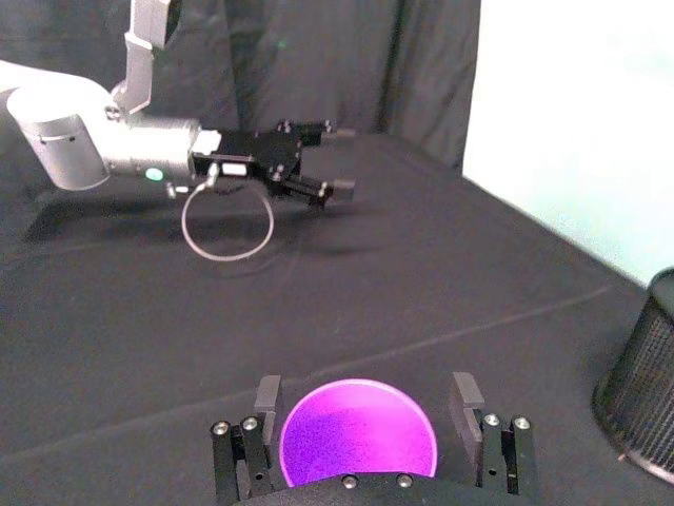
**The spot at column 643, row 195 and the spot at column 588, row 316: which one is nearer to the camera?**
spot at column 588, row 316

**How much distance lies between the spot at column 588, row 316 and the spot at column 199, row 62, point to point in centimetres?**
69.4

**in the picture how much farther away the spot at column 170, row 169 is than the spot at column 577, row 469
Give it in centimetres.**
13.4

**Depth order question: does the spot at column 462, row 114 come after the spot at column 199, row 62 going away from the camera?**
yes

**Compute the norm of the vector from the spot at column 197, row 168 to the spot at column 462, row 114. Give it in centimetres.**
65.5

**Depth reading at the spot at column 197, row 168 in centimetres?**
38.4

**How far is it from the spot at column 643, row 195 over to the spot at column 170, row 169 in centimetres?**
71.0

